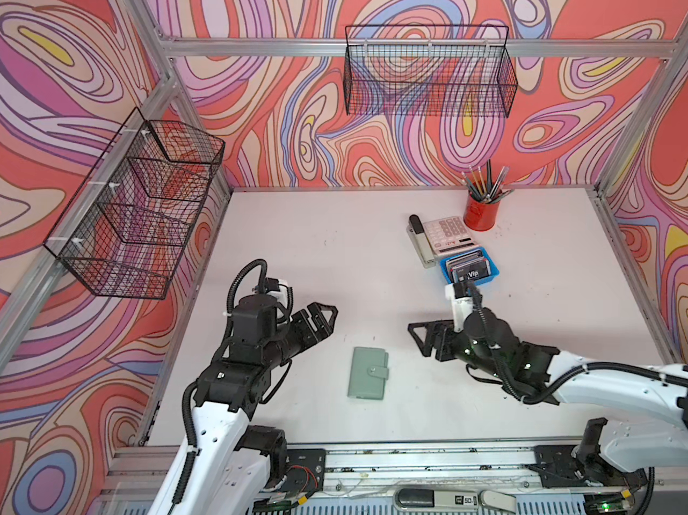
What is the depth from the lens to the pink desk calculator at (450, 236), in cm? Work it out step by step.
Edge pixels: (429, 240), (470, 231)
Actual size ≈ 12.3 cm
Size in the image = √((470 − 429)² + (240 − 231)²) = 42 px
Focal length ≈ 390 px
Distance from the camera = focal length × actual size / size in the image = 390 × 12.3 / 42 = 114.2 cm
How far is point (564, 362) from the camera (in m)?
0.587
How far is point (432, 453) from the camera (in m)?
0.778
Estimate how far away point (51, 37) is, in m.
0.648
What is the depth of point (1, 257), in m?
0.558
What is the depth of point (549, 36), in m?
0.938
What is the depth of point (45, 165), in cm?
63.1
